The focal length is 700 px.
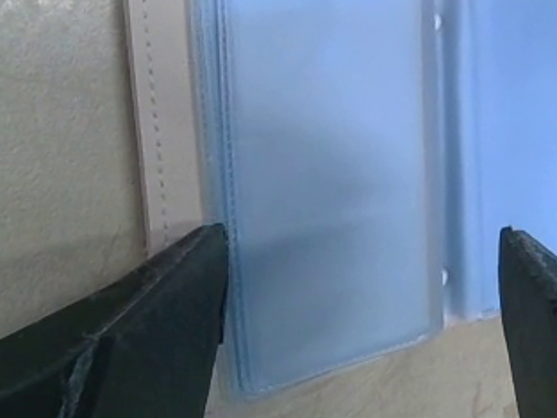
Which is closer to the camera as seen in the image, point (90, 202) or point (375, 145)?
point (90, 202)

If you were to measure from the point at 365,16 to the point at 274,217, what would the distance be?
0.052m

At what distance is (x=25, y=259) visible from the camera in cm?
14.6

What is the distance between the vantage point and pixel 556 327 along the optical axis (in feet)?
0.313

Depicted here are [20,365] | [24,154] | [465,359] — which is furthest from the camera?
[465,359]

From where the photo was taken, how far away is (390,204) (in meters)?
0.176

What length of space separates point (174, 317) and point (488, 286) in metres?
0.110

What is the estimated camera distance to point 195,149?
15.8 centimetres

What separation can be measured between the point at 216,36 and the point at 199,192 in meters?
0.034

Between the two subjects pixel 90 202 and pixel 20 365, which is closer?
pixel 20 365

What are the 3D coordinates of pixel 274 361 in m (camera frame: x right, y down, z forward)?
(0.000, 0.035, 0.169)

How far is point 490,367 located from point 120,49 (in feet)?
0.482

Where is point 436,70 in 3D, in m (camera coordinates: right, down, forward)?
(0.041, -0.036, 0.177)

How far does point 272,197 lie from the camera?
0.532 ft

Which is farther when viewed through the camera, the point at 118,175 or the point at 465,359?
the point at 465,359

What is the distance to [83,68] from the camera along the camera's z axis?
14.4 centimetres

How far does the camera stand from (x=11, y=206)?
0.143 m

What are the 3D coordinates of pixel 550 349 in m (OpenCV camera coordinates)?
(0.040, 0.021, 0.099)

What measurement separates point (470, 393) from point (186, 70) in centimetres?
13.3

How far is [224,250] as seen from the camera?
0.149m

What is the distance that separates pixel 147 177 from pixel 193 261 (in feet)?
0.106

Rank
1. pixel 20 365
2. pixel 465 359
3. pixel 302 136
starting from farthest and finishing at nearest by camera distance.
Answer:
pixel 465 359 > pixel 302 136 > pixel 20 365

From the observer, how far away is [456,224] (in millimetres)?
188
